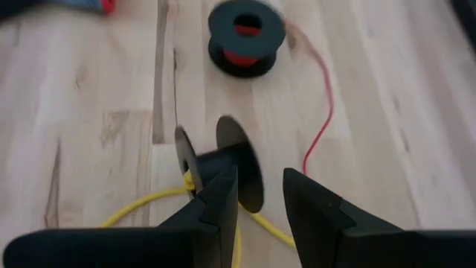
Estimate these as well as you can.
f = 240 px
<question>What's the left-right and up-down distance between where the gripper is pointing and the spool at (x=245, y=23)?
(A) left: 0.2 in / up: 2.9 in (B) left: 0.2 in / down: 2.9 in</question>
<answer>(A)</answer>
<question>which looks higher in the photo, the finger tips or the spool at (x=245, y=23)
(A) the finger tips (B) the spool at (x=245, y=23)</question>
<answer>(B)</answer>
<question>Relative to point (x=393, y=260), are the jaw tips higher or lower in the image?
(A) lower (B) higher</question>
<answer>(B)</answer>
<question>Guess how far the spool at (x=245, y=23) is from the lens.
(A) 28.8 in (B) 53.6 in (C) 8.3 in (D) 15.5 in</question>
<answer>(C)</answer>
